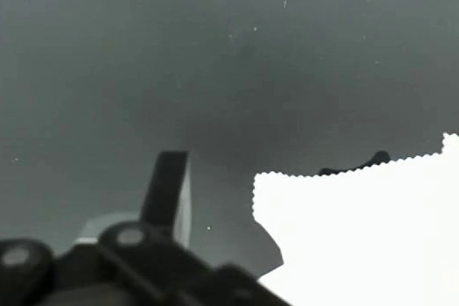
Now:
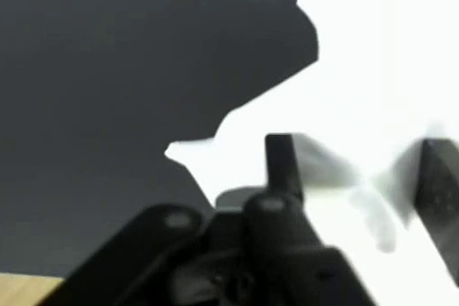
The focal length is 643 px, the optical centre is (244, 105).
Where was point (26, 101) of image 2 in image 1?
[61, 199]
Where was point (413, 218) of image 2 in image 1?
out of view
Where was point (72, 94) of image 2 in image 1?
[98, 191]
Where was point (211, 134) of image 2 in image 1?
hidden
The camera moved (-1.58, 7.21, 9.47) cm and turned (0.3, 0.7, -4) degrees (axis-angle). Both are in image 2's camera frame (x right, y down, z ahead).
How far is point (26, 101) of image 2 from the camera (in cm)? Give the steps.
In image 1: (61, 199)
Lens distortion: small
With the camera's turn undone = (61, 199) rotated by (-0.3, -0.7, 4) degrees = (46, 189)
Disparity in y = 189 − 101 = 88 px
Pixels from centre = 189 − 105 = 84 px
Depth = (focal length × move down − pixels from centre × move ahead) / disparity = (643 × 7.21 − 84 × 9.47) / 88 = (4636.03 − 795.48) / 88 = 3840.55 / 88 = 43.6 cm
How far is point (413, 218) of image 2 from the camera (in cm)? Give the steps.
In image 1: out of view, so can't triangulate
Estimated depth ≈ 17.6 cm
